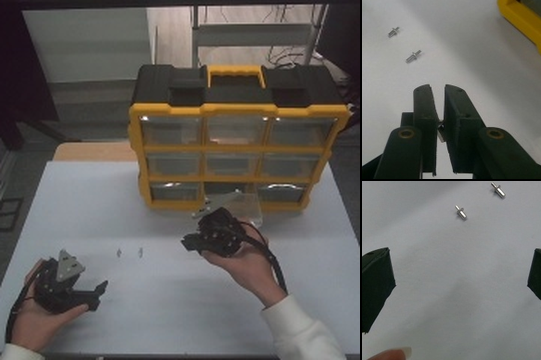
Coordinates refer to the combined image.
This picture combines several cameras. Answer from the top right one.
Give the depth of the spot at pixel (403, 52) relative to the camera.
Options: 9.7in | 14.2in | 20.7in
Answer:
9.7in
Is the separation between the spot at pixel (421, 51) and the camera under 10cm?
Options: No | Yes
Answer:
No
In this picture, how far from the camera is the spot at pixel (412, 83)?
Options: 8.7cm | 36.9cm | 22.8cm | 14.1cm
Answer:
22.8cm
